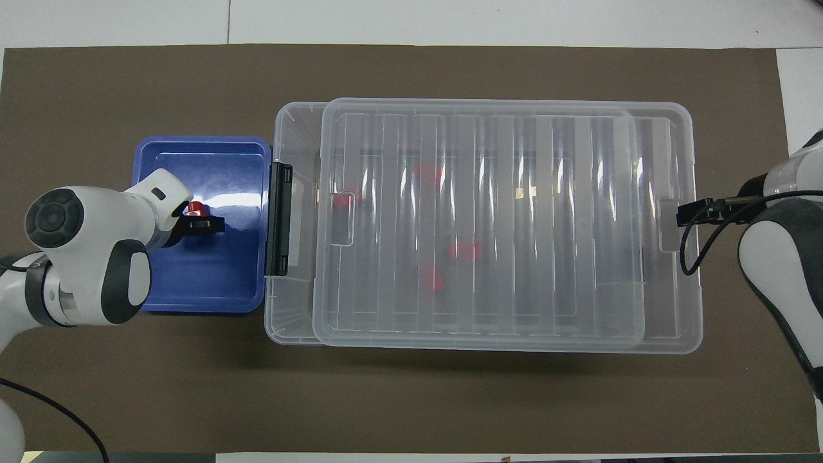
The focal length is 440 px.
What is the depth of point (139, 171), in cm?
84.4
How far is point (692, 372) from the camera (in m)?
0.826
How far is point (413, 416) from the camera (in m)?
0.817
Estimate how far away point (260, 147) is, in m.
0.850
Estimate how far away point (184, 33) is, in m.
0.911
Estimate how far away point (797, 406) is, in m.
0.813
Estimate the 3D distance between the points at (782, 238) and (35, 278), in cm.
79.5
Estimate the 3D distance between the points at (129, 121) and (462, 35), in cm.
69.7
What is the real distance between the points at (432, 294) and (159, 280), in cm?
54.2
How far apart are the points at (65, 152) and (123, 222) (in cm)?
48.1
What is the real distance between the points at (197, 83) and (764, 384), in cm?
123.9
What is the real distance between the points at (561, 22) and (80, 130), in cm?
100.3
